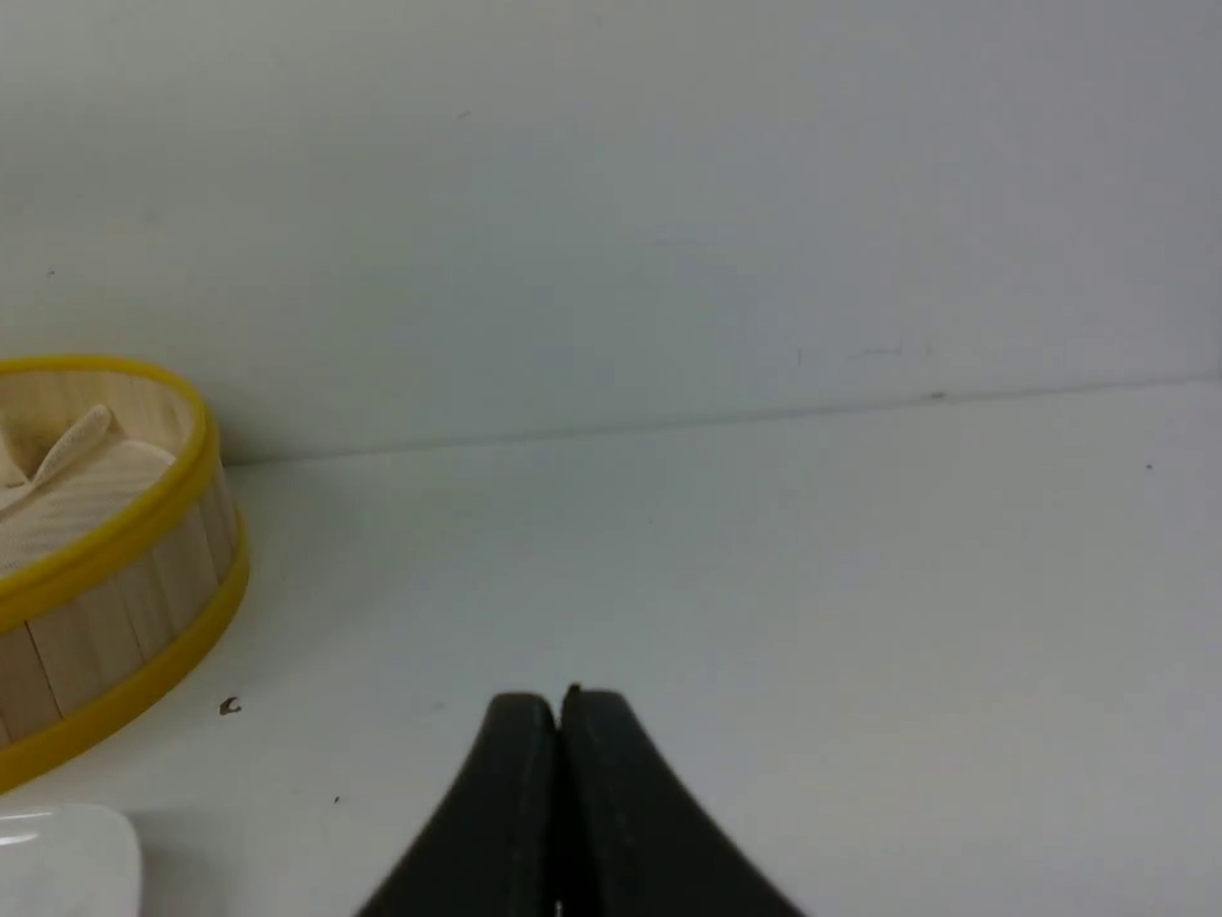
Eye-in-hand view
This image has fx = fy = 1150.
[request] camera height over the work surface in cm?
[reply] The camera is at 23.0 centimetres.
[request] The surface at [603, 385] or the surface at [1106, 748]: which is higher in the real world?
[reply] The surface at [603, 385] is higher.
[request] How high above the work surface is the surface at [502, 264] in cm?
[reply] It's 8.3 centimetres up.
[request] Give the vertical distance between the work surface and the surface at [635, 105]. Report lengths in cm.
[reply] It's 14.3 centimetres up.
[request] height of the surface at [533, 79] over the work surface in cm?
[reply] It's 15.8 centimetres up.
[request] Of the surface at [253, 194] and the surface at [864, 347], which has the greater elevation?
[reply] The surface at [253, 194] is higher.
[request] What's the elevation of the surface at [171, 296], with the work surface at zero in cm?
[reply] It's 8.4 centimetres up.
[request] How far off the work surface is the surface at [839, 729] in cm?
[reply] Its height is 0.0 centimetres.
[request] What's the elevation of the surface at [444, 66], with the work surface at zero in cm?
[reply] It's 16.7 centimetres up.
